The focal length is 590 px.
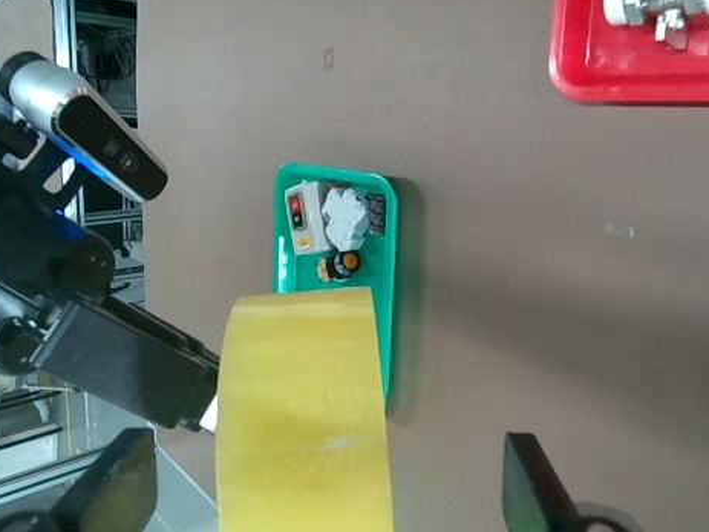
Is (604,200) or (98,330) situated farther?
(604,200)

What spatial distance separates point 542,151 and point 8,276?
1.637 feet

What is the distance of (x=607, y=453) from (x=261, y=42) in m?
0.769

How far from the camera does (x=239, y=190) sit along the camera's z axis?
1058mm

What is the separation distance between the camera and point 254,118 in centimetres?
99.2

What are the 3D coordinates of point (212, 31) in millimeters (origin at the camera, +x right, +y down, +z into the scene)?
(-259, -427, 1061)

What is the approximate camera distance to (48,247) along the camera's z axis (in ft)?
0.839

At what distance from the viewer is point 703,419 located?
1.693 feet

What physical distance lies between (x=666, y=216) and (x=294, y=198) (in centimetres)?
49.9

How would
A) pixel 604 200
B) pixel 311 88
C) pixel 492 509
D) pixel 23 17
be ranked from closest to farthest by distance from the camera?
pixel 604 200 < pixel 492 509 < pixel 311 88 < pixel 23 17

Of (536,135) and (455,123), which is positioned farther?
(455,123)

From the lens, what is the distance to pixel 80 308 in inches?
9.48

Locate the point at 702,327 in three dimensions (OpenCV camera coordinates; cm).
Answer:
(30.1, 5.3, 50.5)

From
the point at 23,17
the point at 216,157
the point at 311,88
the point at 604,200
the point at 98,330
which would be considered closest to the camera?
the point at 98,330

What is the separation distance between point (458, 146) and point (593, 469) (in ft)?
1.226

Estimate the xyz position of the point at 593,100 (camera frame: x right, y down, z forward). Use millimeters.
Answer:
(223, -154, 535)

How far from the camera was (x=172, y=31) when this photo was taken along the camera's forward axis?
1.181 m

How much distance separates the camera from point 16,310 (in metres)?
0.243

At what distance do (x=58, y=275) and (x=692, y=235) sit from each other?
0.483 m

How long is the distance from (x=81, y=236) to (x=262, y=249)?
760 millimetres

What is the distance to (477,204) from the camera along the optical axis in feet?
2.194

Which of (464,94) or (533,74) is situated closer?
(533,74)

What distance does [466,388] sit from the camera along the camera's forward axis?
72.1 centimetres
